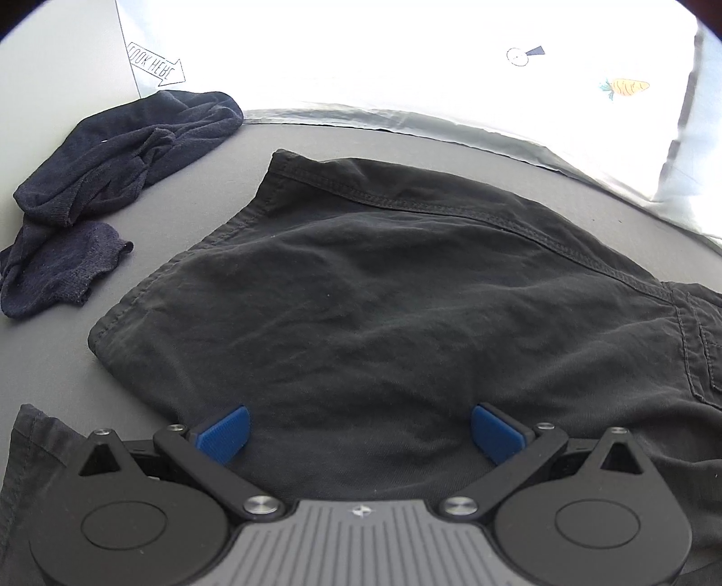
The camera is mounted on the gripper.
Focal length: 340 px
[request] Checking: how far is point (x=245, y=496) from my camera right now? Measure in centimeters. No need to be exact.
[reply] Roughly 6 cm from the viewpoint.
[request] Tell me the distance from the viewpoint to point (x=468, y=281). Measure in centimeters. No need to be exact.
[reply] It's 19 cm away.
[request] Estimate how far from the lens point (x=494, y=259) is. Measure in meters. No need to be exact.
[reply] 0.20 m from the camera.
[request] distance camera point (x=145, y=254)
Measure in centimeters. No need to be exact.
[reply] I'd say 25 cm.
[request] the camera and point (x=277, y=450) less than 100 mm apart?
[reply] no
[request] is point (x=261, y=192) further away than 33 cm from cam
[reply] no
